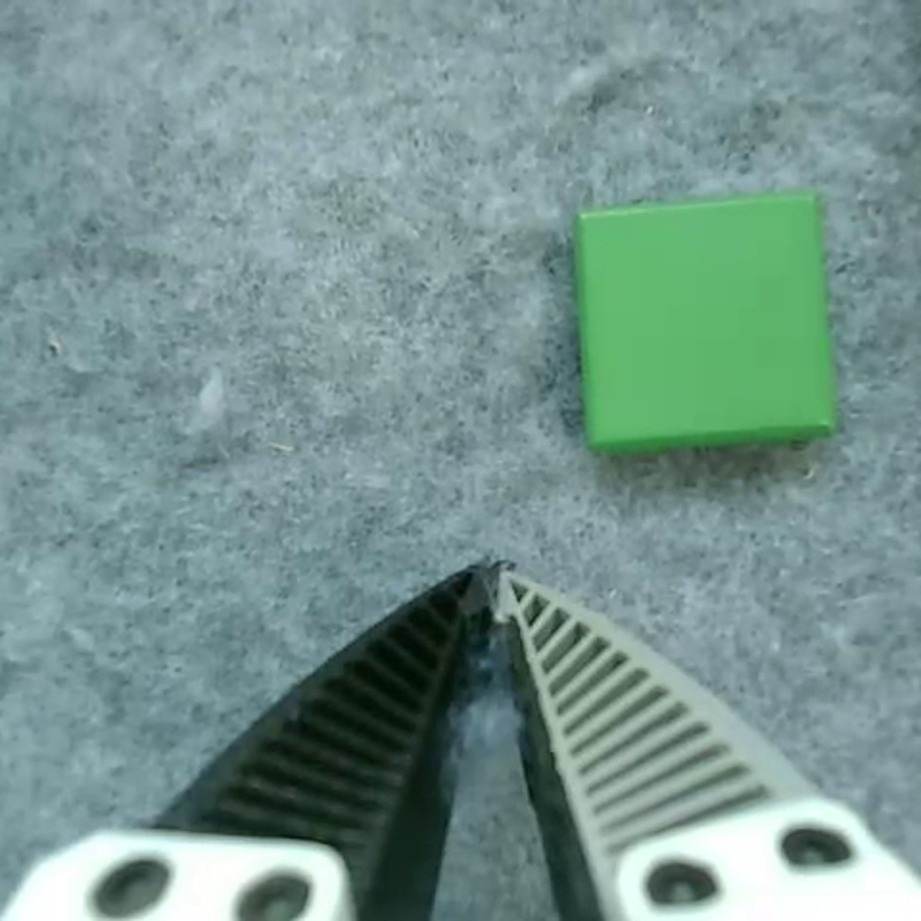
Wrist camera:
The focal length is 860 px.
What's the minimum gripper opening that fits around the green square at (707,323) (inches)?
1.4 in or so.
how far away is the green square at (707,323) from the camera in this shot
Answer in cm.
It's about 12.2 cm away.
